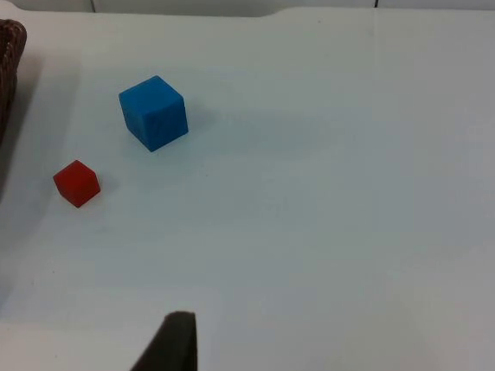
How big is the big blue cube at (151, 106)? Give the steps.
Real span ~ 6.7 cm
Opposite edges: (140, 83), (170, 142)
Apparent span = sqrt((170 - 140)**2 + (142 - 83)**2) = 66 px
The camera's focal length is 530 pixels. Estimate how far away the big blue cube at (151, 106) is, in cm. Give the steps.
Depth = focal length * real span / apparent span = 530 * 6.7 / 66 = 53.8 cm
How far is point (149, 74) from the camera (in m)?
0.645
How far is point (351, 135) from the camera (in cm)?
55.7
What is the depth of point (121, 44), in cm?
69.0
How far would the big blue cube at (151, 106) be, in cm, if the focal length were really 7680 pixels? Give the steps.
Depth = focal length * real span / apparent span = 7680 * 6.7 / 66 = 779.6 cm
